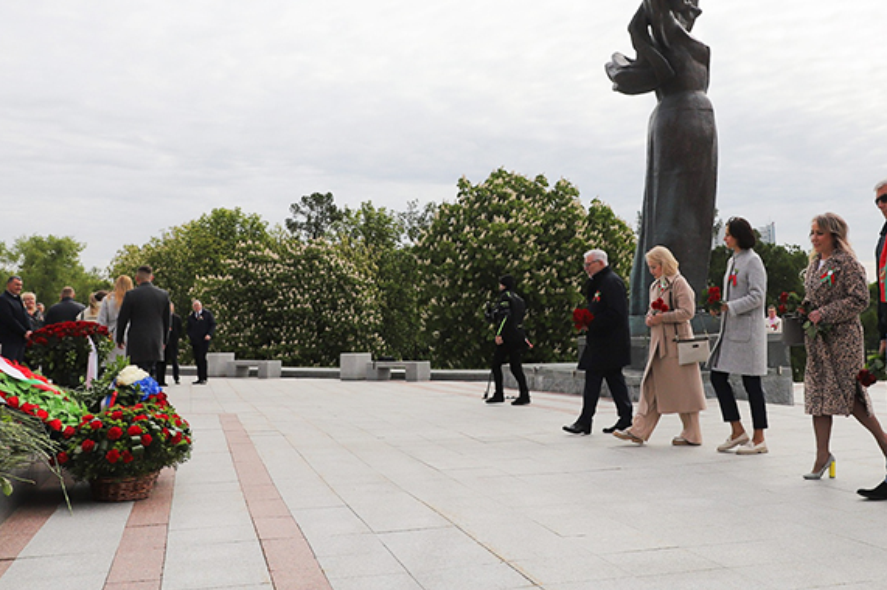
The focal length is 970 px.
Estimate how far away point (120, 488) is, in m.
5.633
